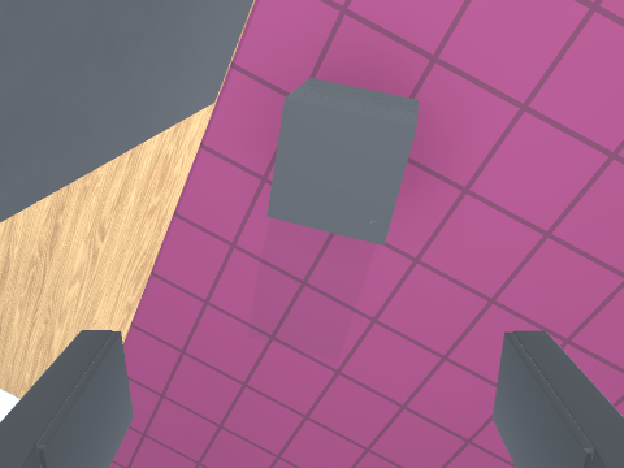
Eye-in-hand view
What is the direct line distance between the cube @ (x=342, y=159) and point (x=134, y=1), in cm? 57.3 centimetres
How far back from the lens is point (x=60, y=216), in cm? 144.8 centimetres
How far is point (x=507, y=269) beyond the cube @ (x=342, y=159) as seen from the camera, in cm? 5.4 centimetres
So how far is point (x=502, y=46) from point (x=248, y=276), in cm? 15.4 centimetres
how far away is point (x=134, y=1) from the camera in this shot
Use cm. 63.6 centimetres
